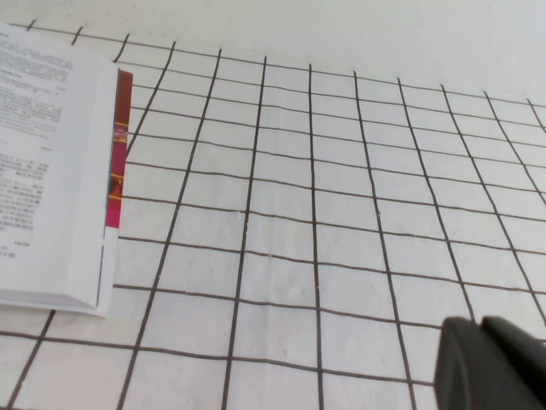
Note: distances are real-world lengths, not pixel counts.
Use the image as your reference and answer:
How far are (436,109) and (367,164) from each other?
0.484ft

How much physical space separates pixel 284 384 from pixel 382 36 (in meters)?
0.424

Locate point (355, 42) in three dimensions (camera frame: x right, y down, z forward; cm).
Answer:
(9.5, -19.5, 56.8)

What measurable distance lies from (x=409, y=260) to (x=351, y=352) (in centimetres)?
9.6

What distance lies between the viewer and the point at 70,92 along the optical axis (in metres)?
0.438

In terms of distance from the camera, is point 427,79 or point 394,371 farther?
point 427,79

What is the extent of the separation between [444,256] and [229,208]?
158 millimetres

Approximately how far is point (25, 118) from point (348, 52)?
347mm

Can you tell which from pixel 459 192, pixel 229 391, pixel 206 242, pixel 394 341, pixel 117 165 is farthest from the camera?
pixel 459 192

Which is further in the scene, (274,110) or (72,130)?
(274,110)

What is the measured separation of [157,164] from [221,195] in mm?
60

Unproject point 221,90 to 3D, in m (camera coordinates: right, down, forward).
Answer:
(-0.047, -0.129, 0.513)

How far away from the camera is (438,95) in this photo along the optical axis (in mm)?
570

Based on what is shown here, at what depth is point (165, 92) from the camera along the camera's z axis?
19.41 inches

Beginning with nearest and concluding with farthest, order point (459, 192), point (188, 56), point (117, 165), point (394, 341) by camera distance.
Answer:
point (394, 341), point (117, 165), point (459, 192), point (188, 56)

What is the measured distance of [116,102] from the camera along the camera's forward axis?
44.3cm

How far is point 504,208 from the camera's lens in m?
0.425

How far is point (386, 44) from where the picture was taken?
1.864 ft

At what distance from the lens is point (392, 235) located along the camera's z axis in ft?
1.245

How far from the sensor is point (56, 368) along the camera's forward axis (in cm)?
26.3

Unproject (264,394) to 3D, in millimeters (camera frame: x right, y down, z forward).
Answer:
(-2, 91, 267)

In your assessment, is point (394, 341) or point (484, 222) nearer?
point (394, 341)

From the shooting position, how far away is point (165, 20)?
0.566m
